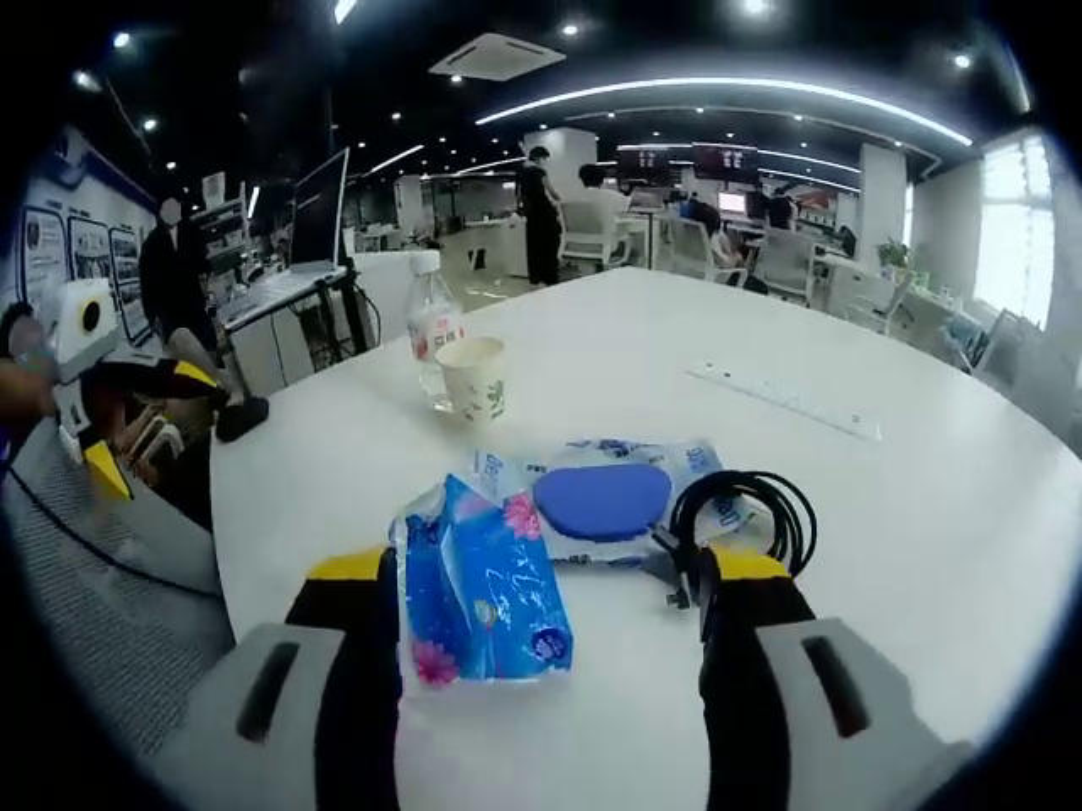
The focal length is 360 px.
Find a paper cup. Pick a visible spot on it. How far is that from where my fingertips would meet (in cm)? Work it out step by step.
Where the fingertips would meet: at (576, 544), depth ≈ 12.8 cm
Paper cup: at (482, 404), depth ≈ 33.6 cm
Ahead = object depth - fingertip depth = 33.6 - 12.8 = 20.8 cm
Right of the fingertips ≈ -7.2 cm
Down from the fingertips ≈ -5.0 cm
Distance = √(ahead² + right² + down²) = √(20.8² + (-7.2)² + (-5.0)²) = 22.6 cm
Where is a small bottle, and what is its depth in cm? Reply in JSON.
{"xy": [433, 313], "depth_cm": 33.8}
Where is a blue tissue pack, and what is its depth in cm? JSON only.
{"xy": [482, 592], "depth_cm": 16.4}
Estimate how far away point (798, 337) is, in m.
0.56
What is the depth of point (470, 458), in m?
0.32
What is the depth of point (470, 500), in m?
0.21
